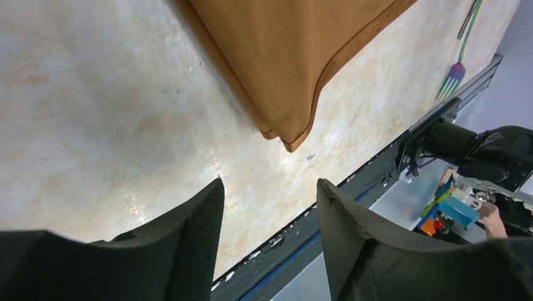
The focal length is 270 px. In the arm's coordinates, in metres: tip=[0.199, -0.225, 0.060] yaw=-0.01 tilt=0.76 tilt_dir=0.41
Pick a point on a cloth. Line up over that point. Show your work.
Cloth: at (280, 44)
Going straight down, the gripper lands at: (222, 148)
Error right in the image ≈ 0.043 m
Error up in the image ≈ 0.061 m
Image right, in the arm's axes = (cos(yaw), sin(yaw)) = (cos(-0.01), sin(-0.01)) = (1.000, -0.010)
Image up, in the arm's axes = (-sin(yaw), cos(yaw)) = (0.010, 1.000)
Move = error right × image right + error up × image up = 0.043 × (1.000, -0.010) + 0.061 × (0.010, 1.000) = (0.044, 0.061) m
Target = tip + move = (0.199, -0.225) + (0.044, 0.061) = (0.243, -0.164) m
Length of the move = √(0.044² + 0.061²) = 0.075 m
Lined up already (within 0.02 m)? 0.075 ≥ 0.02, so no
